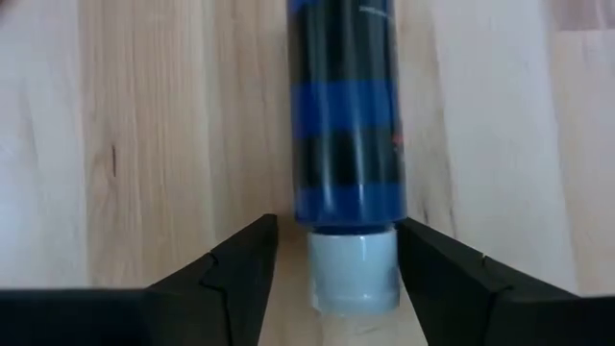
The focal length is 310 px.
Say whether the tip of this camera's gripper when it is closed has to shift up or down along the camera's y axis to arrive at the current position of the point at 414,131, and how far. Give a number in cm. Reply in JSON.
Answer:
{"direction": "up", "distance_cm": 3.5}

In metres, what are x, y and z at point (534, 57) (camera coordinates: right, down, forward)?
(0.087, -0.045, 0.119)

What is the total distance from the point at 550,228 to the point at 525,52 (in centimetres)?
6.7

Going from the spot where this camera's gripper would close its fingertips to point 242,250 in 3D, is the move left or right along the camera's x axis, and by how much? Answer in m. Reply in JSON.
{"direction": "left", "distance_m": 0.027}

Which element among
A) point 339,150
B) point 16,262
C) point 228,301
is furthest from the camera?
point 16,262

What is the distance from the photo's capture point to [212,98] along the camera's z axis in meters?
0.112

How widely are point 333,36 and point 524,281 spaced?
7.1cm

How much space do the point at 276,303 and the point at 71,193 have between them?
0.080 meters

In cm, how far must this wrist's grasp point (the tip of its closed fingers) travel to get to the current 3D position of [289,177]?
2.5

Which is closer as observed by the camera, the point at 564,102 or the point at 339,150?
the point at 339,150

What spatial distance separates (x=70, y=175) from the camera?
0.353 ft

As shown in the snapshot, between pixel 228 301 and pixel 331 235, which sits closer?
pixel 228 301

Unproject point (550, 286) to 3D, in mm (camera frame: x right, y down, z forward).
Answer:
(48, 22, 61)

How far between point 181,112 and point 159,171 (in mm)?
22

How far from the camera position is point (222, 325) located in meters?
0.059

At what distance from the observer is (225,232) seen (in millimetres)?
109

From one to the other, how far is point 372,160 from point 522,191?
7.2 centimetres

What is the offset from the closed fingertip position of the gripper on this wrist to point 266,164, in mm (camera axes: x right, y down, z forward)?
(-25, -22, 2)

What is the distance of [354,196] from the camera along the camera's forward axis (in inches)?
3.20

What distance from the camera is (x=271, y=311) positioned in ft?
0.354

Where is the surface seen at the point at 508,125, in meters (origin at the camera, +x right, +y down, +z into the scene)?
(0.075, -0.019, 0.117)

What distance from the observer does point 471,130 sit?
116mm

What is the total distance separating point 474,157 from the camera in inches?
4.53

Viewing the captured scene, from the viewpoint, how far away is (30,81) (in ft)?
0.357

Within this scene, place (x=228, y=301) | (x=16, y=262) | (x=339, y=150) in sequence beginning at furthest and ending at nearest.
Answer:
1. (x=16, y=262)
2. (x=339, y=150)
3. (x=228, y=301)

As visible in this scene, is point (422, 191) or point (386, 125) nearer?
point (386, 125)

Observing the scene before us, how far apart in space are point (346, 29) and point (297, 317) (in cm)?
9.3
